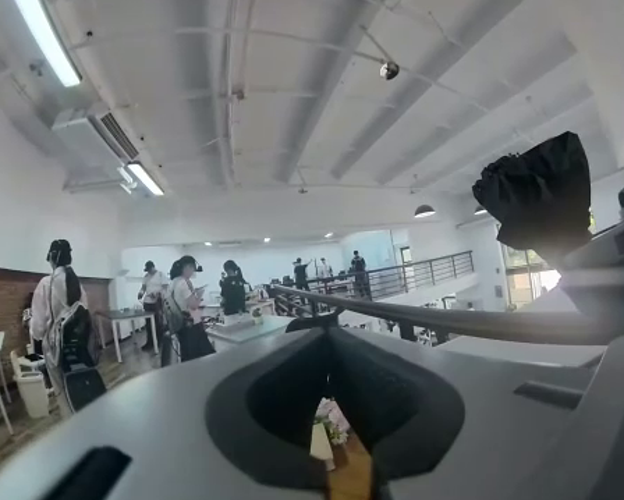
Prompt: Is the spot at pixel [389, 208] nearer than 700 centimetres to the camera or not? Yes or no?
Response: yes

